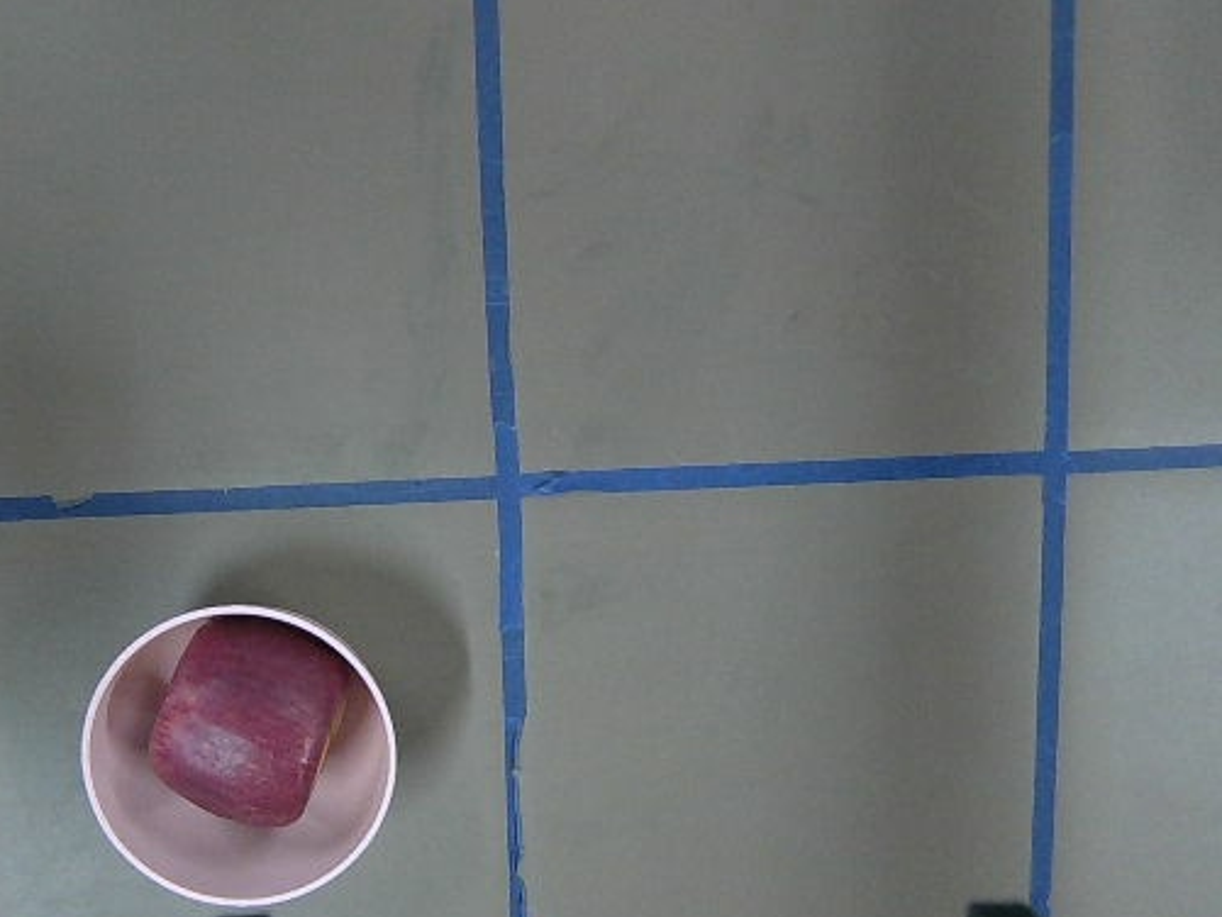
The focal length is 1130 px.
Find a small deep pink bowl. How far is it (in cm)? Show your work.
Position in the image: (213, 859)
Edge pixels: (81, 756), (393, 756)
Size in the image = 393 - 81 = 312 px
Real size ~ 11.9 cm
Distance = focal length * real size / size in the image = 1130 * 11.9 / 312 = 43.1 cm
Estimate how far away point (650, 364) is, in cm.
46.9
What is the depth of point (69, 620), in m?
0.475
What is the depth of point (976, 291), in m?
0.471
